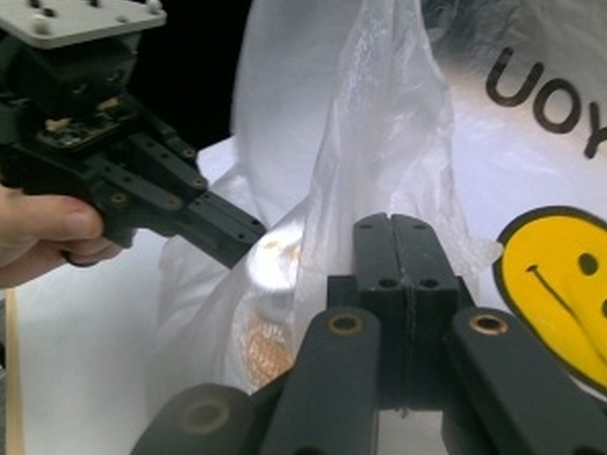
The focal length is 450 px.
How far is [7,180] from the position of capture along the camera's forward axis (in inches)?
8.78

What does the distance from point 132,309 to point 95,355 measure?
1.65 inches

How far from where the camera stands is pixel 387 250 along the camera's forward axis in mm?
93

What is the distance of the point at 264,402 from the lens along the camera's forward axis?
0.06 meters

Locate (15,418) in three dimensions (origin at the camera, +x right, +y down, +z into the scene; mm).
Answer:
(-196, 131, 327)

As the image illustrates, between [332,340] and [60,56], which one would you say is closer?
[332,340]

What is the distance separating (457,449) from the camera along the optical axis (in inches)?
2.65

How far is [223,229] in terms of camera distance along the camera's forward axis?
217 mm

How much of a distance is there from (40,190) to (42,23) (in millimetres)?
75

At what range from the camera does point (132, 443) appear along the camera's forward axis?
288mm

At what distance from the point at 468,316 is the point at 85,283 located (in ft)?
1.33

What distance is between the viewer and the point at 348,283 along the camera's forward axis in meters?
0.09

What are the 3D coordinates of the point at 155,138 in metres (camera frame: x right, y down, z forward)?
(-0.077, -0.047, 0.244)

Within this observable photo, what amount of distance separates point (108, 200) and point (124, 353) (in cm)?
17.3

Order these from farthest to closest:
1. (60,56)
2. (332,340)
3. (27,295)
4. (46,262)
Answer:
(27,295)
(46,262)
(60,56)
(332,340)

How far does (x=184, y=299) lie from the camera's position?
1.176ft

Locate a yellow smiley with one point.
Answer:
[583,297]

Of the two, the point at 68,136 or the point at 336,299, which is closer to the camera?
the point at 336,299
